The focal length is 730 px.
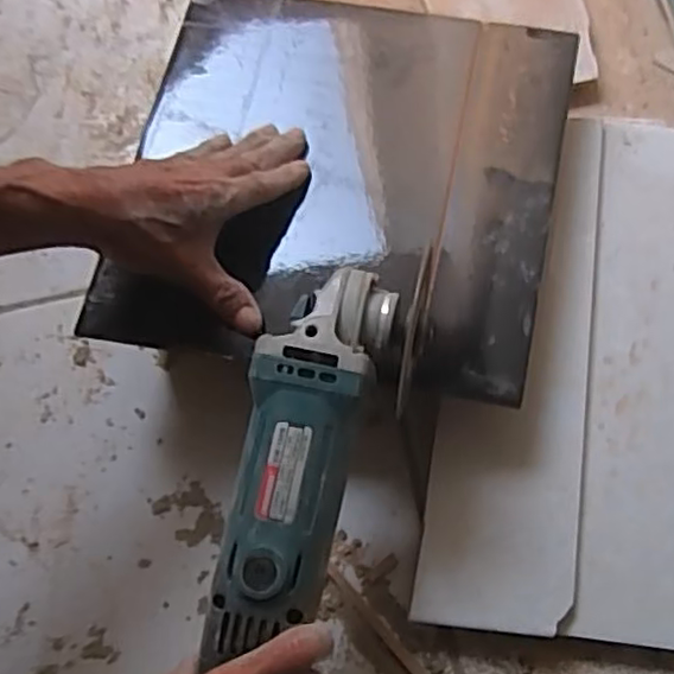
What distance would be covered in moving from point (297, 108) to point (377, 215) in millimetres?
99

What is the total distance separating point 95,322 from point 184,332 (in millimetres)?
60

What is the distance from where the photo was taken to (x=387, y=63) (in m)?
0.57

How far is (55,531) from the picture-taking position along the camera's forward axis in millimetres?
554

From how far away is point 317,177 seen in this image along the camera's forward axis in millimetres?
548

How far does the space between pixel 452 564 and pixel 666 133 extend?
0.39 m

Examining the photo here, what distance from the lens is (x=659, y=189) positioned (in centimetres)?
56.7

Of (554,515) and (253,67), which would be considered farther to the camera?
(253,67)

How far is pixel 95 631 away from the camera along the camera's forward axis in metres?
0.52

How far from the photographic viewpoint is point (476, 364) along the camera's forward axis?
1.531 ft

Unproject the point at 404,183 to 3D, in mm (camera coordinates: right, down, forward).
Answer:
(51, -103, 535)

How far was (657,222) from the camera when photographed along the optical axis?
0.56m

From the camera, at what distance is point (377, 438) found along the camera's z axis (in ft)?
1.75

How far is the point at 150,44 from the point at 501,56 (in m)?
0.34

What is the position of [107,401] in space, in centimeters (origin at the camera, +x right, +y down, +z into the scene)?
(-17.1, 5.5, 59.0)

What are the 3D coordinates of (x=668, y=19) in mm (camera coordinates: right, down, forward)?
(298, -277, 666)

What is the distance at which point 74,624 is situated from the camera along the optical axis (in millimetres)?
522

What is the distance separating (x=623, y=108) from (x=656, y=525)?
1.185ft

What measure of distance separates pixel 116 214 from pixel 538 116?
29.8 centimetres
